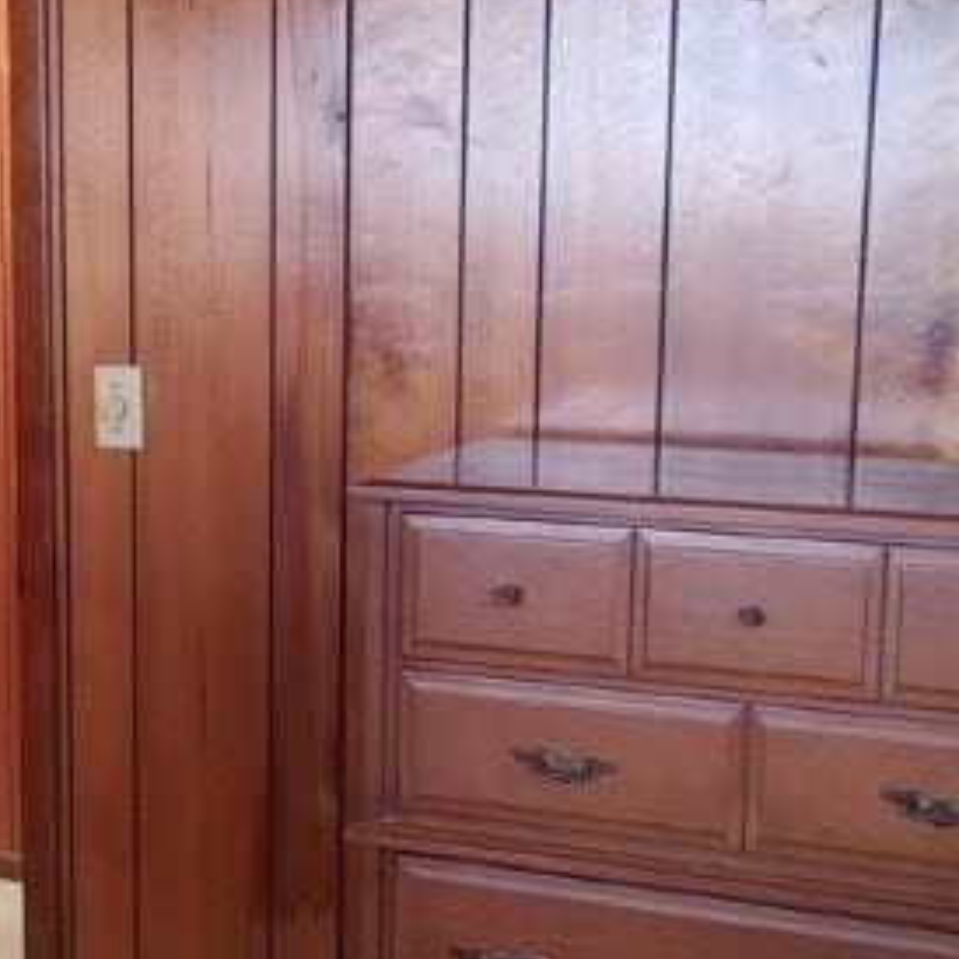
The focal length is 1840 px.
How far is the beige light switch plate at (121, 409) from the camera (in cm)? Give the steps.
Edges: (118, 364), (120, 453)
Real size ~ 12.9 cm
Size in pixels = sqrt((120 - 118)**2 + (453 - 364)**2) = 89 px
Depth = focal length * real size / size in pixels = 1840 * 12.9 / 89 = 266.7 cm
